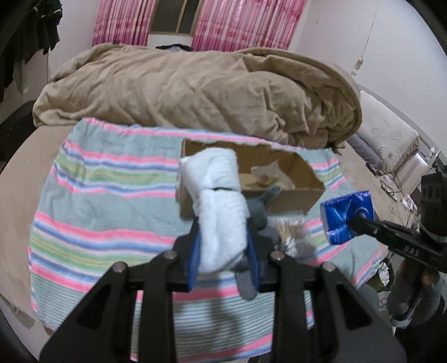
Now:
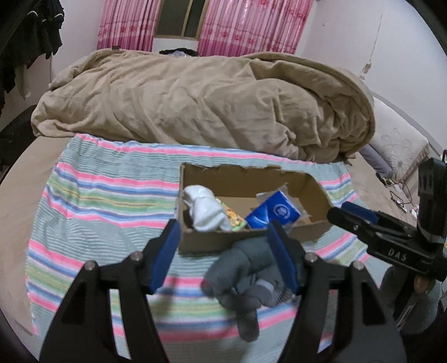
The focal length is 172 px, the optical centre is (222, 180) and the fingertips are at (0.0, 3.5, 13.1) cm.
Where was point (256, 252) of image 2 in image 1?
[253, 208]
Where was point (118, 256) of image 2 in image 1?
[124, 224]
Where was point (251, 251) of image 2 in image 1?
[250, 207]
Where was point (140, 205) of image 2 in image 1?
[143, 178]
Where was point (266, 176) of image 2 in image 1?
[258, 153]
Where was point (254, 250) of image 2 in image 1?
[252, 206]
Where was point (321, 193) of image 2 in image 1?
[308, 169]
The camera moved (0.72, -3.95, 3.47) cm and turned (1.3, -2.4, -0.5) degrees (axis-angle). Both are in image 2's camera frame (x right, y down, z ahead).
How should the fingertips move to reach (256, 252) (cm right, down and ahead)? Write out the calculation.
Same point in image 1: (253, 208)
Lens distortion: too large to triangulate
Estimated depth ~ 18.1 cm
Right of the camera ~ 3.8 cm
Down from the camera ~ 8.1 cm
From the fingertips = (right, down, depth) - fingertips = (3.8, 8.1, 18.1) - (0.0, 3.5, 13.1) = (3.8, 4.6, 5.0) cm
Would closing now pinch that exact spot? no
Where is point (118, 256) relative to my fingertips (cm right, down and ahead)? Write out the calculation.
Same point in image 1: (124, 224)
Lens distortion: too large to triangulate
Estimated depth ~ 17.8 cm
Right of the camera ~ -13.6 cm
Down from the camera ~ 9.9 cm
From the fingertips = (right, down, depth) - fingertips = (-13.6, 9.9, 17.8) - (0.0, 3.5, 13.1) = (-13.6, 6.4, 4.7) cm
Would closing now pinch that exact spot? no
